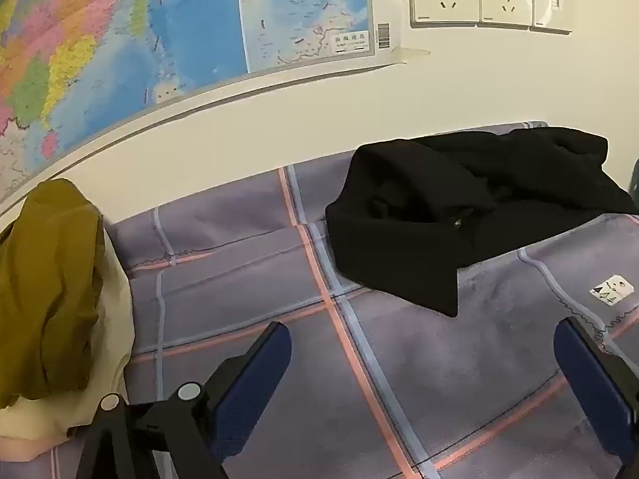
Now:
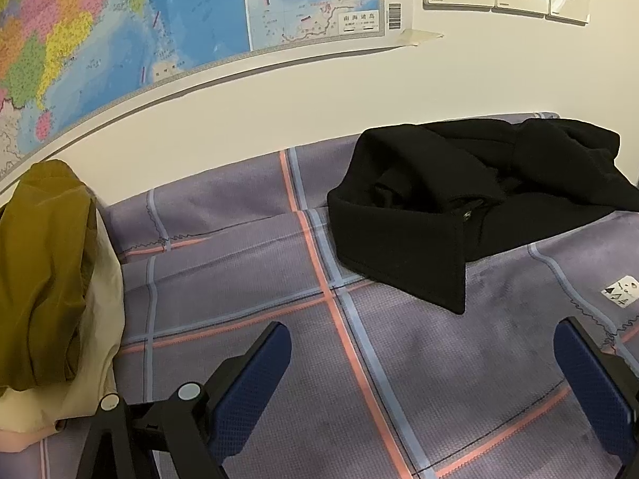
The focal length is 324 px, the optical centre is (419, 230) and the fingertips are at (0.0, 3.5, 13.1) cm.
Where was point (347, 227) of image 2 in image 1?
[345, 238]
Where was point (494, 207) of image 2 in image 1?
[486, 215]
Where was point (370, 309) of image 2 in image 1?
[369, 314]
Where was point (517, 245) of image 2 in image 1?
[508, 250]
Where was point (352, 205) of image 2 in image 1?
[349, 217]
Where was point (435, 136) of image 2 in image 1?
[427, 150]
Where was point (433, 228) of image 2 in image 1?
[426, 236]
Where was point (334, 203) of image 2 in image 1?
[332, 217]
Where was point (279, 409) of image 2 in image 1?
[282, 410]
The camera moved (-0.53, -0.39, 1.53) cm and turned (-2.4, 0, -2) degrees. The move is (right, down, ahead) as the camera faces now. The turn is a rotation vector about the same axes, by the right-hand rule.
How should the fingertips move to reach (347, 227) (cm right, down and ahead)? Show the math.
Same point in image 1: (345, 238)
Lens distortion: small
With the camera's turn undone = (345, 238) rotated by (2.4, 0, 2) degrees = (345, 222)
Shift in y = 222 - 227 = -5 px, too small to triangulate
Estimated depth ≈ 27.4 cm
Right of the camera = (x - centre x) · depth / focal length = (347 - 419) · 27.4 / 324 = -6.1 cm
Down from the camera = (y - centre y) · depth / focal length = (227 - 230) · 27.4 / 324 = -0.3 cm
From the fingertips = (right, down, depth) - fingertips = (-6.1, -0.3, 27.4) - (0.0, 3.5, 13.1) = (-6.1, -3.8, 14.3) cm
Between the fingers? no
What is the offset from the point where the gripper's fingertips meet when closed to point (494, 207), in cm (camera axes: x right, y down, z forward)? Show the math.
Same point in image 1: (486, 215)
Lens distortion: small
With the camera's turn undone = (486, 215) rotated by (2.4, 0, 2) degrees = (487, 204)
Shift in x = 487 - 494 = -7 px, too small to triangulate
Estimated depth ≈ 29.1 cm
Right of the camera ≈ 6.9 cm
Down from the camera ≈ -2.1 cm
From the fingertips = (right, down, depth) - fingertips = (6.9, -2.1, 29.1) - (0.0, 3.5, 13.1) = (6.9, -5.6, 16.0) cm
Between the fingers? no
